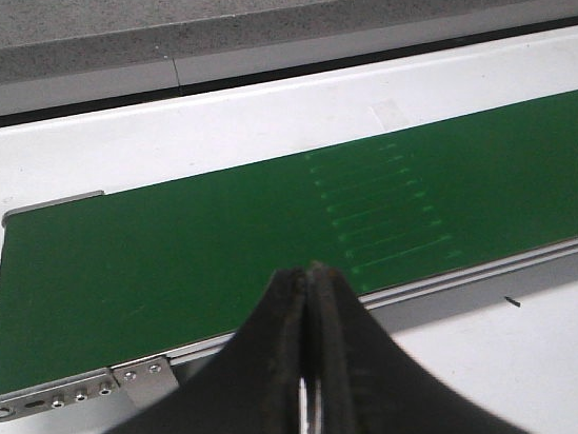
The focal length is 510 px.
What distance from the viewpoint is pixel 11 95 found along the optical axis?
1.854ft

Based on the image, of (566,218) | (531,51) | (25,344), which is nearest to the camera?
(25,344)

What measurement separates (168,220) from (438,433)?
361mm

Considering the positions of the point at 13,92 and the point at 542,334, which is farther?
the point at 13,92

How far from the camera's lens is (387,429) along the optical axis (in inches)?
2.45

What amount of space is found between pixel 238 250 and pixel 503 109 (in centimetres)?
27.5

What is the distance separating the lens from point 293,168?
43.3cm

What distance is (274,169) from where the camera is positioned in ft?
1.422

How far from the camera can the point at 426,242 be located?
378 mm

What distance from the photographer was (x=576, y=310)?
41.4 centimetres

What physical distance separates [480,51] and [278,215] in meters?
0.408

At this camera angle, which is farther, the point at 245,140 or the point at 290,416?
the point at 245,140

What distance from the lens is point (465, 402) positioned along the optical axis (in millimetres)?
68

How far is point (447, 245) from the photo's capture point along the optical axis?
1.232 ft

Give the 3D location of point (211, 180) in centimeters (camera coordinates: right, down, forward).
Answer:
(-6.4, -3.0, 42.8)

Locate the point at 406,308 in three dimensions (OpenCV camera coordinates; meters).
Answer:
(0.096, 0.074, 0.424)

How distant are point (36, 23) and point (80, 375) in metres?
0.390

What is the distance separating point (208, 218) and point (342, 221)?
0.341ft

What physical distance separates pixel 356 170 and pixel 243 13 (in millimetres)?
236

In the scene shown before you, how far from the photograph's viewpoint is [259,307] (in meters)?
0.100

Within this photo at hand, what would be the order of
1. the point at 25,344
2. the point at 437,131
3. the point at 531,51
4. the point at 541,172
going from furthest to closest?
the point at 531,51 > the point at 437,131 > the point at 541,172 > the point at 25,344

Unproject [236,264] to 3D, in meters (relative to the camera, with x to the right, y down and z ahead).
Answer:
(-0.038, 0.034, 0.376)

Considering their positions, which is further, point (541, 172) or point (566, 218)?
point (541, 172)
